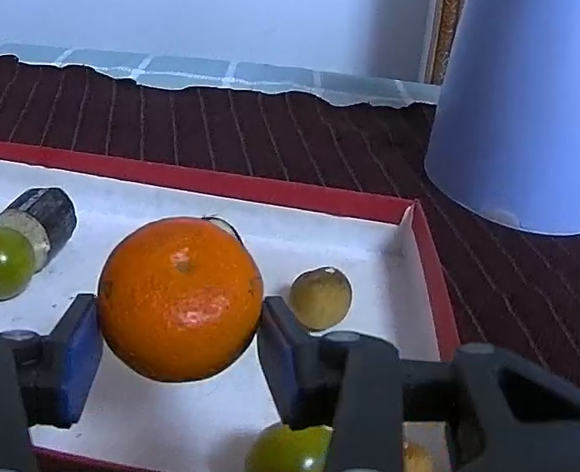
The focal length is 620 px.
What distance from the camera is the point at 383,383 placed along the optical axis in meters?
0.085

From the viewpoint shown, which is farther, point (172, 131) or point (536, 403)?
point (172, 131)

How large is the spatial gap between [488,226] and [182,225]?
30.3 centimetres

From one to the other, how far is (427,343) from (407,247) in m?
0.074

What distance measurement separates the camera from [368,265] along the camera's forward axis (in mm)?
334

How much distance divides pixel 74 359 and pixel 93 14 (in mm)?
867

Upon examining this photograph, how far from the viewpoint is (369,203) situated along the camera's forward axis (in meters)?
0.331

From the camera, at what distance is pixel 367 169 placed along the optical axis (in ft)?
1.455

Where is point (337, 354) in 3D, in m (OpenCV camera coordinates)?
(0.008, 0.020, 0.103)

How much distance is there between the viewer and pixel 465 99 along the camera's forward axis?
15.99 inches

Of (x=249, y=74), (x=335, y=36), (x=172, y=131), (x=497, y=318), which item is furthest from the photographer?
(x=335, y=36)

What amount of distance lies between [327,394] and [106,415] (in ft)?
0.491

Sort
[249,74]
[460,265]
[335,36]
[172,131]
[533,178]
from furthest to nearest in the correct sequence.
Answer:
[335,36] → [249,74] → [172,131] → [533,178] → [460,265]

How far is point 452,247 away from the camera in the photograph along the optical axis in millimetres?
369

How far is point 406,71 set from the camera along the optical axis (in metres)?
0.843

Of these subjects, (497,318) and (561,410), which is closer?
(561,410)

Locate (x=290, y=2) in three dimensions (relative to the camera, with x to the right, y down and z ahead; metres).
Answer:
(0.007, -0.319, 0.815)

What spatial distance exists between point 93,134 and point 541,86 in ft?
1.033

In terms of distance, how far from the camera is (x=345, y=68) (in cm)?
85.4

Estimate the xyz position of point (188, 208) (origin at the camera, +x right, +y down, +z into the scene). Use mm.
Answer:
(-55, -15, 334)

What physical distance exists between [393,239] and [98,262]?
0.157m

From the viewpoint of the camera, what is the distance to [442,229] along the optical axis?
0.386 m
